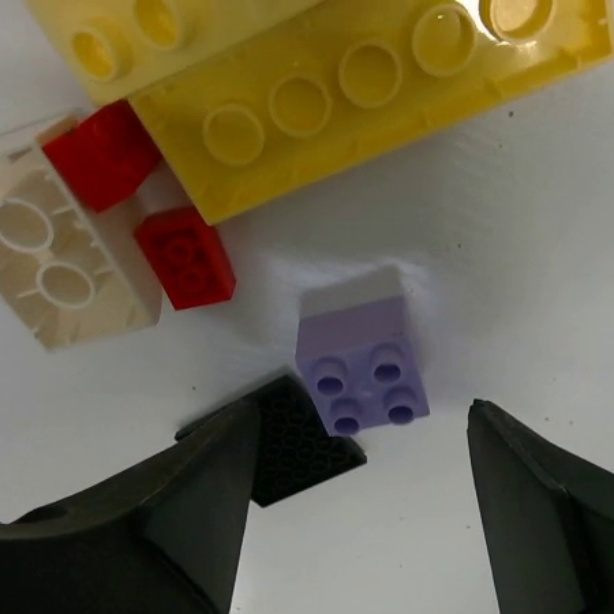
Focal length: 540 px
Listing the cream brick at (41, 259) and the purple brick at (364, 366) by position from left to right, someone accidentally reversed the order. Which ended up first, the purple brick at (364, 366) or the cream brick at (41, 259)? The purple brick
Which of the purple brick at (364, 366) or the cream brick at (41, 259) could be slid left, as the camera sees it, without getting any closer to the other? The cream brick
